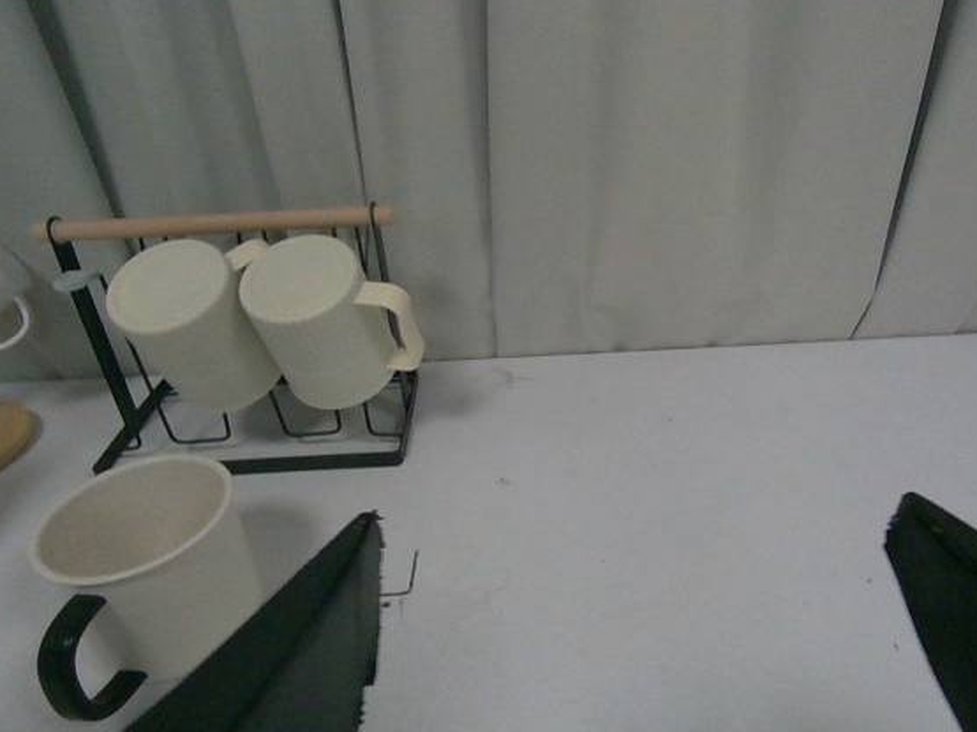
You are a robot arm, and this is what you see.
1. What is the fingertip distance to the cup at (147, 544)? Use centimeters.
around 39.5 centimeters
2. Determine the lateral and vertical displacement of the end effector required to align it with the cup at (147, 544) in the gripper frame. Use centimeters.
left 24.1 centimeters / down 22.4 centimeters
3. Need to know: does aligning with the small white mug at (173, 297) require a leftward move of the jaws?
yes
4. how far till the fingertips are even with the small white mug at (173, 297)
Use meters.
around 0.310 meters
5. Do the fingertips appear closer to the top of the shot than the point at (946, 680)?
yes
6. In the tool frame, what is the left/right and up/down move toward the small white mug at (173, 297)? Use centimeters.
left 23.8 centimeters / down 11.0 centimeters
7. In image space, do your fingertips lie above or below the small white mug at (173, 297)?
below
